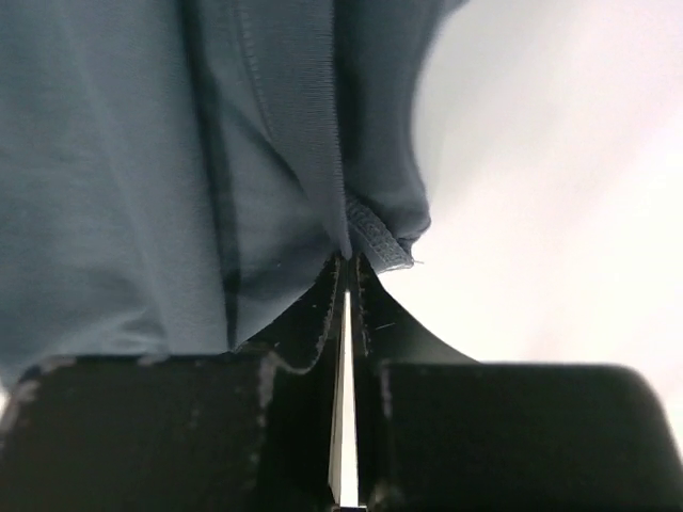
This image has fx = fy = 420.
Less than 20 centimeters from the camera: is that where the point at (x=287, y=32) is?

Yes

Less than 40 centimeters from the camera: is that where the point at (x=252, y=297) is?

Yes

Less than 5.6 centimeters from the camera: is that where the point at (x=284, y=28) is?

No

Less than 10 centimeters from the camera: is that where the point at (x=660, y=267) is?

No

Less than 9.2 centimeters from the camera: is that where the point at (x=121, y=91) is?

No

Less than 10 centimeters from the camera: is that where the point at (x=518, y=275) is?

No

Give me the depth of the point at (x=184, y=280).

17.3 centimeters

